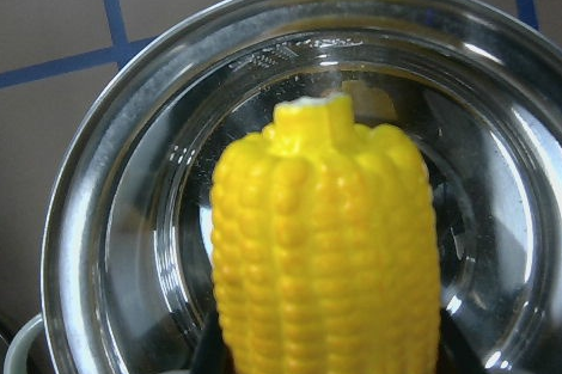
Prompt: In the wrist cam, what up/down offset separates the end effector's pointing axis from the corn near <327, 275> (inches)? Tell me briefly.
Response: 1.3 inches up in the tool frame.

Prompt: How far left or right, up or down, and forward or back must the fingertips move to reach the lid near <548, 185> (inches)? Tell me briefly.
Response: I'd say 3.8 inches to the right, 1.2 inches up and 2.9 inches forward.

Prompt: How far to the left or right of where the gripper is pointing is the corn near <327, 275> (inches)? Tell me briefly.
Response: About 0.1 inches to the left, I think.

Prompt: what is distance of the corn near <327, 275> to the camera
Give it in inches. Tell me briefly.
Response: I'd estimate 4.6 inches.

